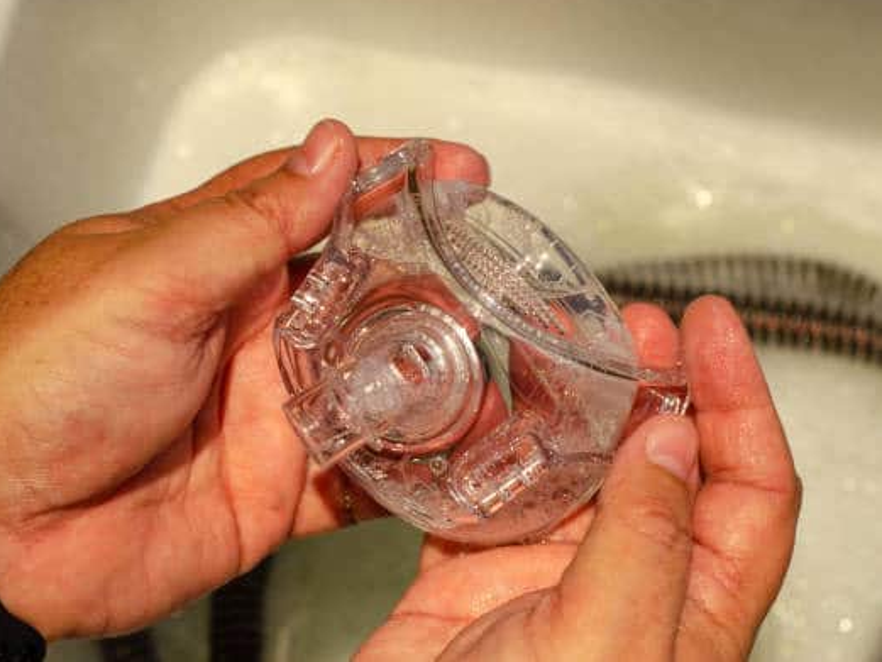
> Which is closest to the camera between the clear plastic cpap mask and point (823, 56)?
clear plastic cpap mask
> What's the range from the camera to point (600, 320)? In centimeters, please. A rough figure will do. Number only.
38
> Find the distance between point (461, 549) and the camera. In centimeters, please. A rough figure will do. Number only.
39
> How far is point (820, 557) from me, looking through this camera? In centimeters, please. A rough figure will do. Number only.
47
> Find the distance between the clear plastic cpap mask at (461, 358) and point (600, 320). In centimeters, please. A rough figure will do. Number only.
3
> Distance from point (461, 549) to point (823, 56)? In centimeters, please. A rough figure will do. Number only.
20
